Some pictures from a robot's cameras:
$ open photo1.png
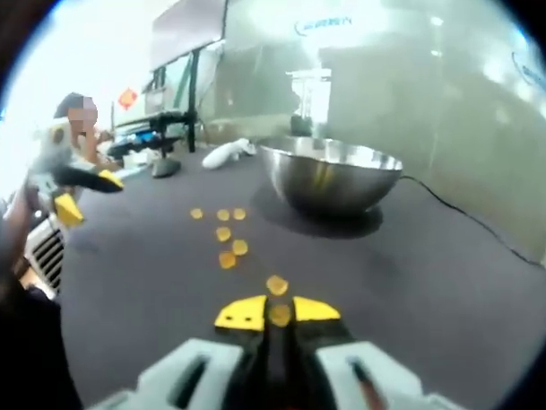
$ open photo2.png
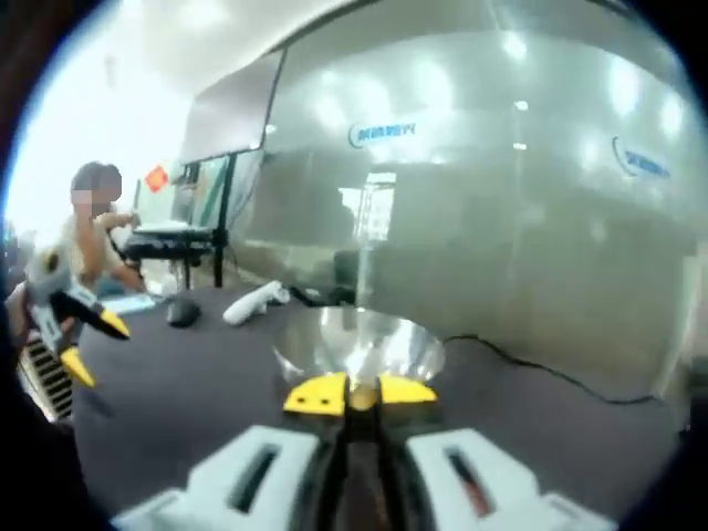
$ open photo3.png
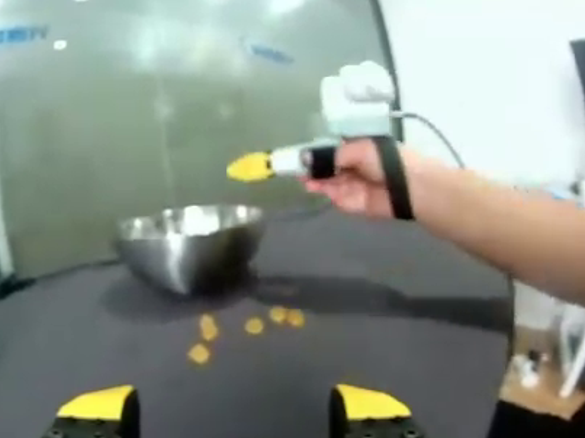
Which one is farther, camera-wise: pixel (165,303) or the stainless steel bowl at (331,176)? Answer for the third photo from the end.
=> The stainless steel bowl at (331,176)
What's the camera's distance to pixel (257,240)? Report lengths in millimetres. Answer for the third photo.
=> 360 mm
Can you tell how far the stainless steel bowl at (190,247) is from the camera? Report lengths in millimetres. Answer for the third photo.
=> 287 mm
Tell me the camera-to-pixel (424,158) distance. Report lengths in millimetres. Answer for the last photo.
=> 264 mm
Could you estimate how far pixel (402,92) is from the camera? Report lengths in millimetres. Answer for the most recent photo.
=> 1400 mm
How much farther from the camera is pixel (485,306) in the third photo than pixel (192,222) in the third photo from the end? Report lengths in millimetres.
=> 56 mm
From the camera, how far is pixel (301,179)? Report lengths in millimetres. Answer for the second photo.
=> 832 mm
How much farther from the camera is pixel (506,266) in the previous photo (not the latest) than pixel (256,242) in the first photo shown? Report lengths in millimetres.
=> 265 mm
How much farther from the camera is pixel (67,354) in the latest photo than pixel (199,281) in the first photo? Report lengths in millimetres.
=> 66 mm
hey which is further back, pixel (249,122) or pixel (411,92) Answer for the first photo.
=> Pixel (249,122)
